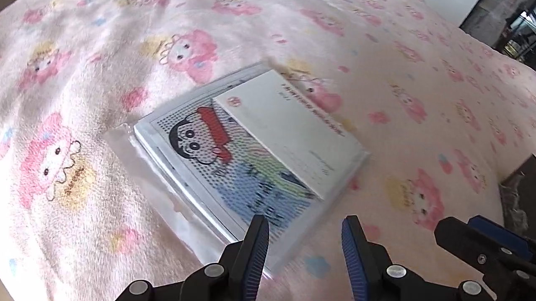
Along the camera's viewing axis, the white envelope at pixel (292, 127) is 25 cm out.
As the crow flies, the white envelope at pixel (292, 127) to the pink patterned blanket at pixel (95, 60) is 24 cm.
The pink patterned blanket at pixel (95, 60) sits 20 cm from the camera.
